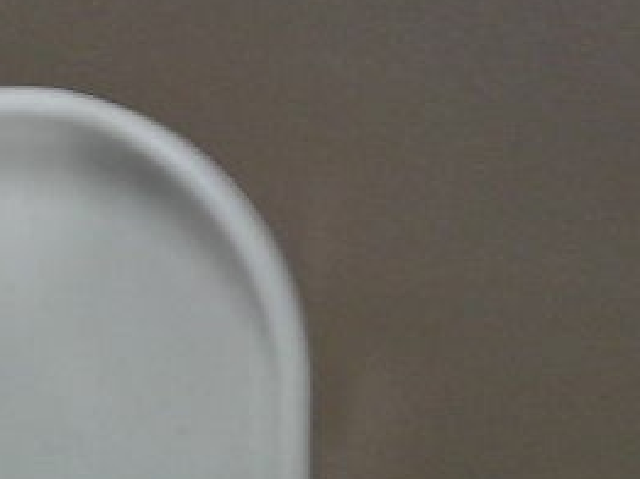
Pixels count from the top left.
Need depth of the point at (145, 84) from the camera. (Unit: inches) around 9.4 in
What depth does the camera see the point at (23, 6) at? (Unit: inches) around 9.5 in
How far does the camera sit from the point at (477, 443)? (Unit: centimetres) around 23.3 cm
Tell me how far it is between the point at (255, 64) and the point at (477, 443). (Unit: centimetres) around 8.9 cm
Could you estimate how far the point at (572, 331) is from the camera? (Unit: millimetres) around 225 mm
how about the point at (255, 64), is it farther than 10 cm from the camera yes
